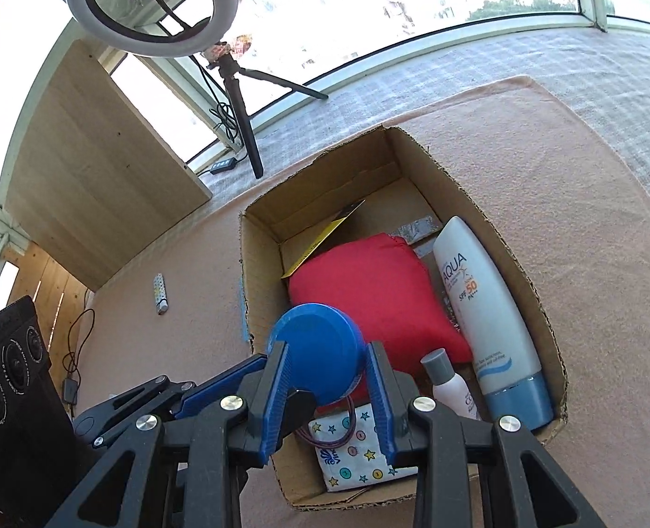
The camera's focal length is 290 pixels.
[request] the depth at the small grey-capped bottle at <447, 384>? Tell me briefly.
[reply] About 14.0 cm.
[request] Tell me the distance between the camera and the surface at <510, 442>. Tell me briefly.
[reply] The depth is 5.4 cm.
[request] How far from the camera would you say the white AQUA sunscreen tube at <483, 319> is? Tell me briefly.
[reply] Around 14.3 cm.
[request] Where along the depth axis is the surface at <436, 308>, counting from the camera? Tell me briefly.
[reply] The depth is 16.9 cm.
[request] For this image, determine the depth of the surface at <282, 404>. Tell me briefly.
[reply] Looks like 8.7 cm.
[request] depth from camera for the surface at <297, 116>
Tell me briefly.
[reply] It's about 46.9 cm away.
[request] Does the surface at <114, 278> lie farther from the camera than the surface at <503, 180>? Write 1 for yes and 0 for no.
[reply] 1
